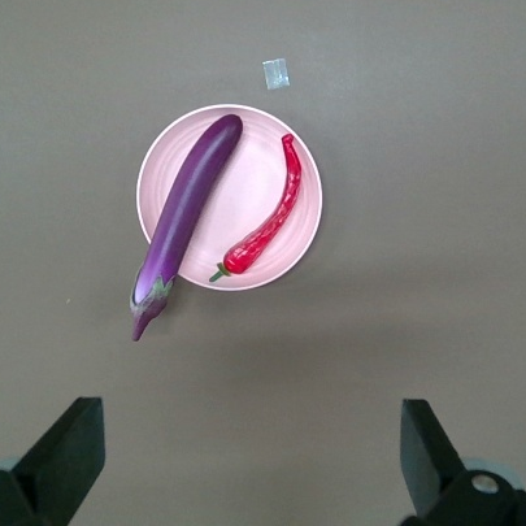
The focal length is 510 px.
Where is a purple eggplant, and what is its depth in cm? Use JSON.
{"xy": [208, 156], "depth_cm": 51.4}
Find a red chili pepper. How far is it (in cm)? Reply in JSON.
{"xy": [243, 253], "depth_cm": 53.7}
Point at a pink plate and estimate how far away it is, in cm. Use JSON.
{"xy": [246, 195], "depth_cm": 55.0}
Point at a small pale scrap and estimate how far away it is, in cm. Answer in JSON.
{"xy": [274, 68], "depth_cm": 54.2}
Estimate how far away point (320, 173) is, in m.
0.551
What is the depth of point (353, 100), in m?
0.542
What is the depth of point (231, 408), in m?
0.583
